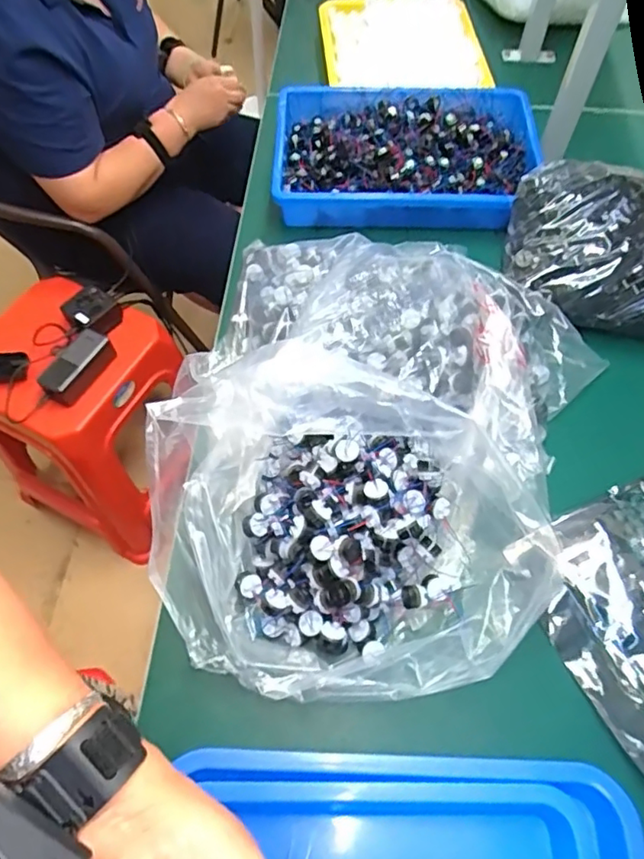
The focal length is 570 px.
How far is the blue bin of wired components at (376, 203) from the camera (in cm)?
82.3
